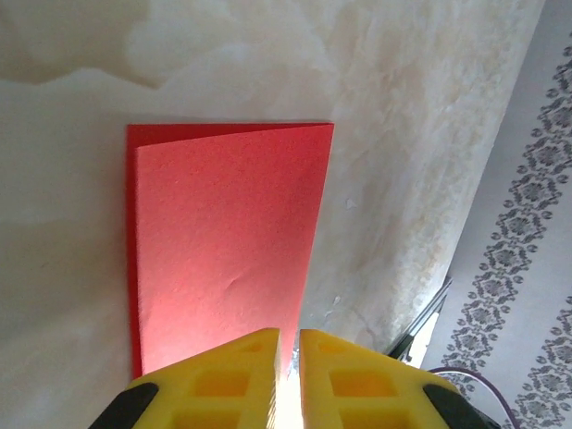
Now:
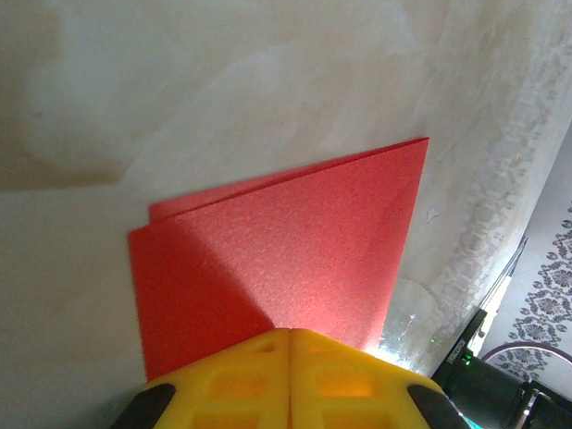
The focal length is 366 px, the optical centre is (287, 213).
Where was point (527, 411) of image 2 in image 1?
hidden
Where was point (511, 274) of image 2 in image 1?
[438, 311]
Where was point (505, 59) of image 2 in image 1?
[405, 99]
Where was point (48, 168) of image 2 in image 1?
[131, 72]
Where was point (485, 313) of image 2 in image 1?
[412, 337]
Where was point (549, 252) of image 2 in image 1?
[470, 291]
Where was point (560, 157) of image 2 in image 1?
[476, 207]
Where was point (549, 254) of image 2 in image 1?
[470, 292]
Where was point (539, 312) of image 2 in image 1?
[462, 346]
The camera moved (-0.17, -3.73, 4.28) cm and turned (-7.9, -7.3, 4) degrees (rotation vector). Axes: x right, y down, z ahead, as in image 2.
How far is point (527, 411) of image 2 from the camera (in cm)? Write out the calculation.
In image 1: hidden, so can't triangulate
Estimated depth ≈ 34.4 cm
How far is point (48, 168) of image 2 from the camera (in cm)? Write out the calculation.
In image 1: (131, 72)
Lens distortion: small
Without the rotation = (131, 72) rotated by (7.9, 7.3, -4) degrees = (165, 29)
Disparity in y = 29 − 168 = -139 px
Pixels from centre = 29 − 213 = -184 px
Depth = (focal length × move down − pixels from centre × move ahead) ÷ disparity = (366 × (-3.73) − (-184) × 4.28) ÷ (-139) = (-1365.18 − (-787.52)) ÷ (-139) = -577.66 ÷ (-139) = 4.2 cm
